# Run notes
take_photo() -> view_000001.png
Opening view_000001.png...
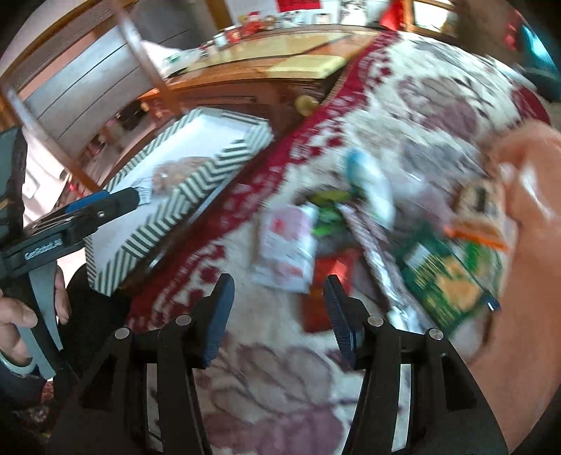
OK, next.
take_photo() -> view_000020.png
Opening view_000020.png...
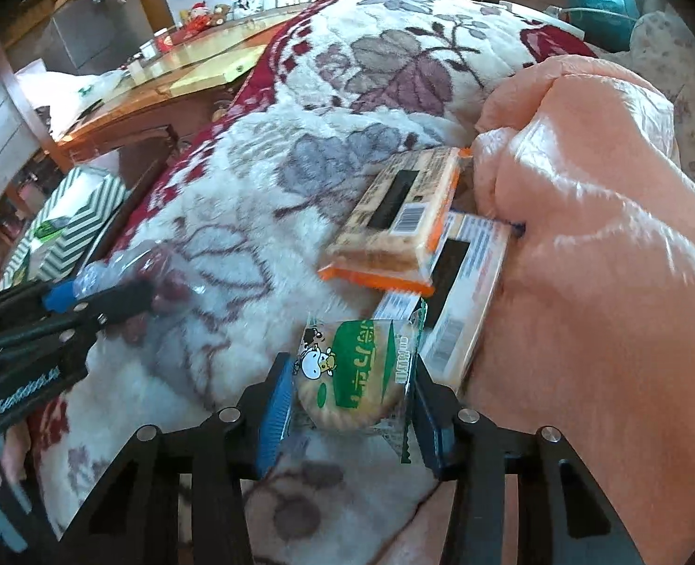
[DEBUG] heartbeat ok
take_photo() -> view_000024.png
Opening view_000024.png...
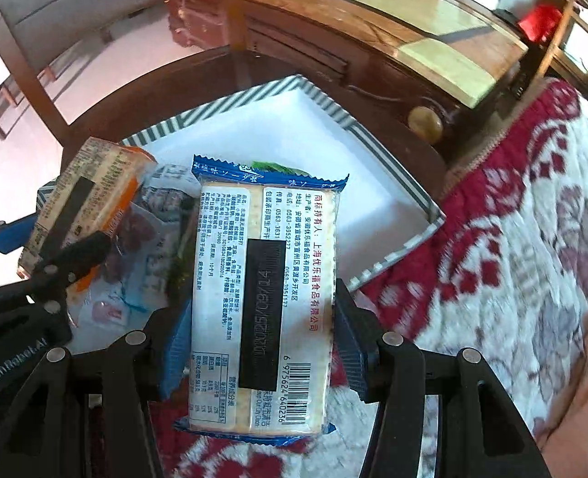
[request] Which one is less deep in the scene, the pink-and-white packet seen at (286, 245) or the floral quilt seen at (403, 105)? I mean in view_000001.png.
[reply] The pink-and-white packet
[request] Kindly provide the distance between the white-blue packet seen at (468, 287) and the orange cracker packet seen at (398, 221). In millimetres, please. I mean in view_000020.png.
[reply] 50 mm
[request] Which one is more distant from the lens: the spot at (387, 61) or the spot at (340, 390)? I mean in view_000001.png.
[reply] The spot at (387, 61)
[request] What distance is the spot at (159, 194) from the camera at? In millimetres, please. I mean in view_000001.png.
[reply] 292 mm
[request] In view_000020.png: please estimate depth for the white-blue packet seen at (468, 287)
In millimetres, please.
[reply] 135 mm
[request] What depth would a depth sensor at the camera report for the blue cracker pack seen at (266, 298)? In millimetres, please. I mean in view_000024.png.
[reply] 101 mm
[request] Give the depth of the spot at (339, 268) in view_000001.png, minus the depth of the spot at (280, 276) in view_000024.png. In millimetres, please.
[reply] 54 mm
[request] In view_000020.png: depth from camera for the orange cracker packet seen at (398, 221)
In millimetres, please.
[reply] 148 mm
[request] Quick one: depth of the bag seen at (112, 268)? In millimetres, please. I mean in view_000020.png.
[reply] 127 mm
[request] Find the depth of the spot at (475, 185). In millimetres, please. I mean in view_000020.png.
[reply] 180 mm
